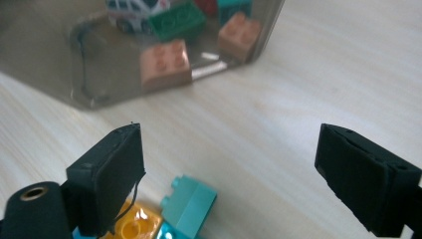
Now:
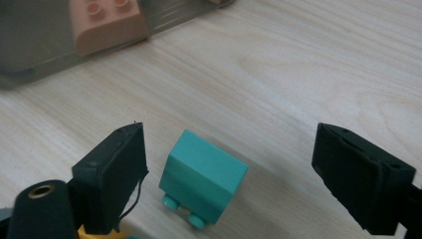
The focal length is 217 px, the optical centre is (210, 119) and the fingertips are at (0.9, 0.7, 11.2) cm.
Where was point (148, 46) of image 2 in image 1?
[191, 87]
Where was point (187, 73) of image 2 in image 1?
[217, 109]
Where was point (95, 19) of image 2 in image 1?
[159, 70]
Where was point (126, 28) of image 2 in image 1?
[179, 76]
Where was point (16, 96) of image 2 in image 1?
[96, 114]
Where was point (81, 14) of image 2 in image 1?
[150, 66]
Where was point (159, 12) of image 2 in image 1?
[201, 65]
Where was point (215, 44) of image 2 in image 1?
[238, 90]
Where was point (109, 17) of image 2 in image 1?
[169, 69]
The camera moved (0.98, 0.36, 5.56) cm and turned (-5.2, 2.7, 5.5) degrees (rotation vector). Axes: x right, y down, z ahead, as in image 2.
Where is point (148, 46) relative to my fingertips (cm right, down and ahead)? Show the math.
In image 1: (191, 87)
Lens distortion: small
Corrected for the turn = (191, 87) rotated by (5.2, -2.7, -5.5) degrees = (176, 69)
Disparity in x = 176 - 148 = 28 px
Pixels from centre = 176 - 210 = -34 px
Depth = (focal length · move right - pixels from centre · move ahead) / disparity = (217 · 0.98 - (-34) · 5.56) / 28 = (212.66 - (-189.04)) / 28 = 401.7 / 28 = 14.3 cm
Right of the camera = (x - centre x) · depth / focal length = (148 - 210) · 14.3 / 217 = -4.1 cm
Down from the camera = (y - centre y) · depth / focal length = (46 - 119) · 14.3 / 217 = -4.8 cm
Offset = (right, down, depth) - fingertips = (-4.1, -4.8, 14.3) - (0.9, 0.7, 11.2) = (-5.0, -5.5, 3.1) cm
Between the fingers? no
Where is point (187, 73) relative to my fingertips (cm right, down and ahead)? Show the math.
In image 1: (217, 109)
Lens distortion: small
Corrected for the turn = (217, 109) rotated by (5.2, -2.7, -5.5) degrees = (205, 89)
Disparity in x = 205 - 187 = 18 px
Pixels from centre = 205 - 210 = -5 px
Depth = (focal length · move right - pixels from centre · move ahead) / disparity = (217 · 0.98 - (-5) · 5.56) / 18 = (212.66 - (-27.8)) / 18 = 240.46 / 18 = 13.4 cm
Right of the camera = (x - centre x) · depth / focal length = (187 - 210) · 13.4 / 217 = -1.4 cm
Down from the camera = (y - centre y) · depth / focal length = (73 - 119) · 13.4 / 217 = -2.8 cm
Offset = (right, down, depth) - fingertips = (-1.4, -2.8, 13.4) - (0.9, 0.7, 11.2) = (-2.3, -3.5, 2.2) cm
Between the fingers? no
